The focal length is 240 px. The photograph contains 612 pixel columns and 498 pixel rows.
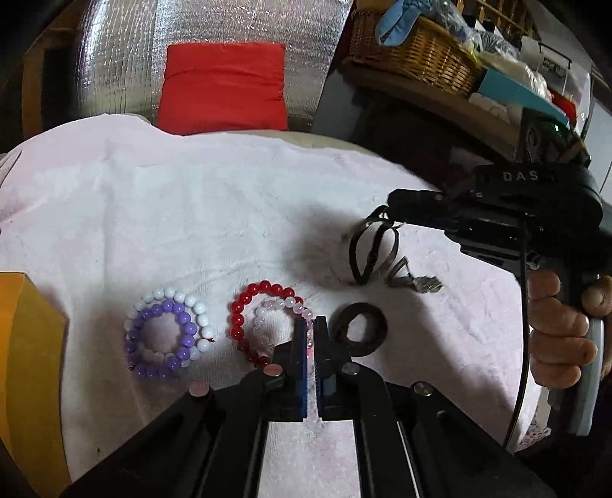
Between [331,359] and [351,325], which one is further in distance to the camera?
[351,325]

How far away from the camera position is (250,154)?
1.216 ft

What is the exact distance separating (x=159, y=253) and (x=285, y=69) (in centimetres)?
85.8

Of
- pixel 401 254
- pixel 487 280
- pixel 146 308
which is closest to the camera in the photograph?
pixel 146 308

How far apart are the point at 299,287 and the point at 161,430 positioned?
159 mm

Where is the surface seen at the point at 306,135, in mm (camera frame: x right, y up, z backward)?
(2, 360, -598)

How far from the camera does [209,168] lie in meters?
0.311

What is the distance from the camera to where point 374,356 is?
0.169 m

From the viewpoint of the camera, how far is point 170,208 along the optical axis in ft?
0.754

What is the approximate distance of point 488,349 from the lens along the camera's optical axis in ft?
0.651

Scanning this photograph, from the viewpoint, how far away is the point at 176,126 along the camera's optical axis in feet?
1.579

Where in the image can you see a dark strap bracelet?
[373,252]

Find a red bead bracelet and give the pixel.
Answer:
(244, 306)

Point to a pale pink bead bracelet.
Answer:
[275, 310]

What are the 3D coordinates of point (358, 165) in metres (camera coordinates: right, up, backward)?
(0.105, 0.193, -0.432)

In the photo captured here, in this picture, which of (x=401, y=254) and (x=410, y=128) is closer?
(x=401, y=254)

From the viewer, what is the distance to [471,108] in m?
0.346

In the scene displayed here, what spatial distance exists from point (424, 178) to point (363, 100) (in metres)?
0.458

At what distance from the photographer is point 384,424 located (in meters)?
0.049

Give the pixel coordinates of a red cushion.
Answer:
(224, 88)

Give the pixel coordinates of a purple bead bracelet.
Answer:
(160,340)

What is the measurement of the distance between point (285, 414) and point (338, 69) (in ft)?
3.520

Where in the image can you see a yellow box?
[27,363]
